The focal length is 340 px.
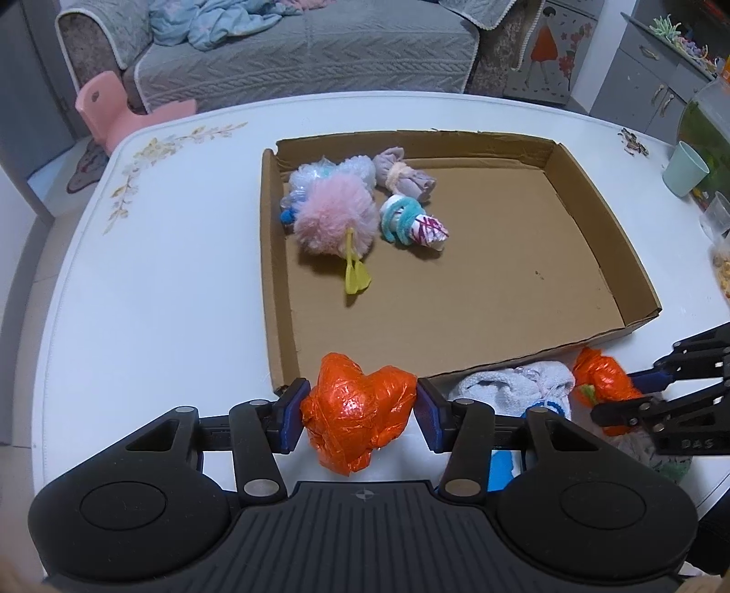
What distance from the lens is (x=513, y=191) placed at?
0.327 m

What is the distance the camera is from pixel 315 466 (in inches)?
8.15

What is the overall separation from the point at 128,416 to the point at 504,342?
1.002 ft

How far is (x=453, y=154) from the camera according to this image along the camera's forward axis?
0.325 meters

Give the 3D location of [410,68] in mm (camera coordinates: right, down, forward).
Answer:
(157, -807, 927)

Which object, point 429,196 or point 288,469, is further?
point 429,196

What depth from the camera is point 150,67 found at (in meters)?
0.710

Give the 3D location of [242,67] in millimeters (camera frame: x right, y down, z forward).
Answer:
(-384, -754, 814)

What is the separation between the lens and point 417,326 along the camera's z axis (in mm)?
250

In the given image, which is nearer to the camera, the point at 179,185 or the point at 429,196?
the point at 429,196

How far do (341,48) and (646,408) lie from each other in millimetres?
1142

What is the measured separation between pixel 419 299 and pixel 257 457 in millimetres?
206

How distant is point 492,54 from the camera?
2.963ft

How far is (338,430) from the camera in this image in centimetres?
10.6

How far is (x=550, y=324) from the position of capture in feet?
0.844

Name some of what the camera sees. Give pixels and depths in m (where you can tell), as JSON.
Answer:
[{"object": "sofa", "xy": [296, 50], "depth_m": 0.811}, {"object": "cardboard tray", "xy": [273, 274], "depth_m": 0.217}, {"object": "teal-wrapped roll", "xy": [413, 224], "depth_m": 0.261}, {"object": "green cup", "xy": [684, 169]}, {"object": "grey tied roll", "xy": [404, 176], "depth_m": 0.285}, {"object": "pink pom-pom", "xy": [335, 219], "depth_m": 0.226}]

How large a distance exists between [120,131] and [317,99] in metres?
0.770

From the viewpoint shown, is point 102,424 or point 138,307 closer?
point 102,424
